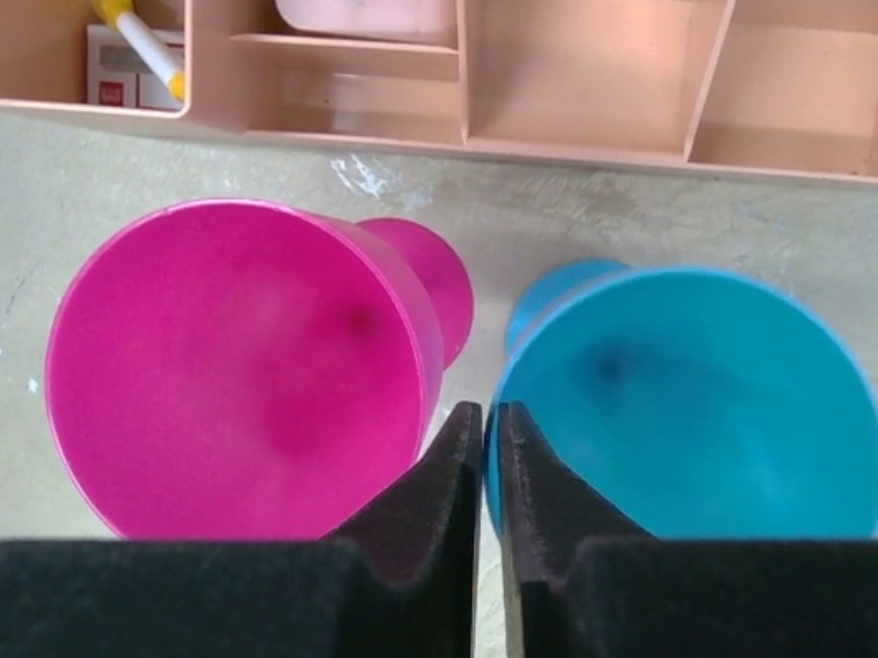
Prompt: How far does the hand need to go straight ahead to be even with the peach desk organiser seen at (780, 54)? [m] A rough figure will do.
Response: about 0.19 m

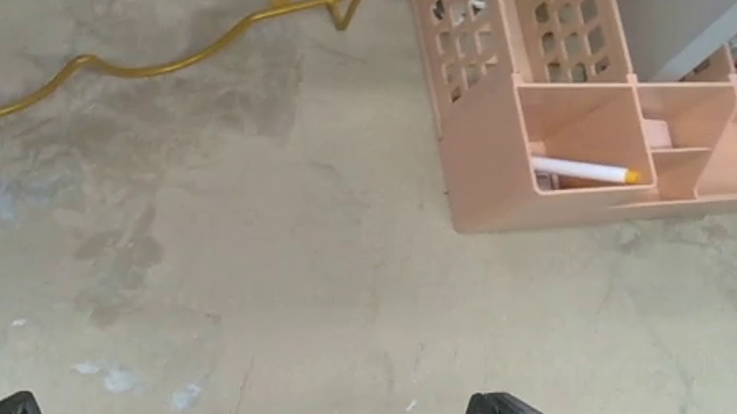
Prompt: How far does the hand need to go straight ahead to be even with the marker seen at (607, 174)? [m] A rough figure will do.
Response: about 0.25 m

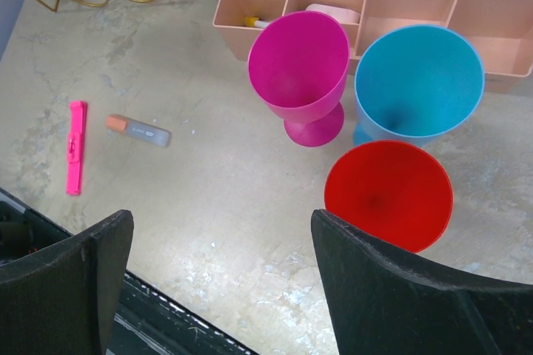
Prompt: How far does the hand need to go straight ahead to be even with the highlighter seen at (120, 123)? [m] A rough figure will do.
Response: about 0.30 m

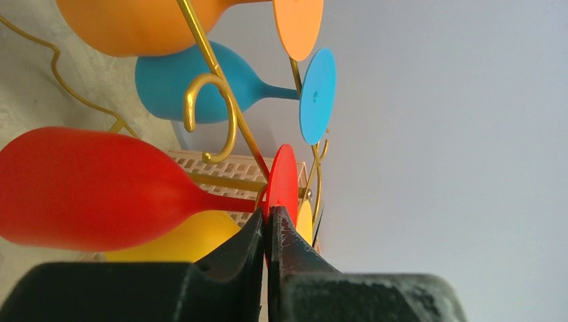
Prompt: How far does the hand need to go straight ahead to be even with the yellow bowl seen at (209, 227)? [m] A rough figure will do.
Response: about 0.04 m

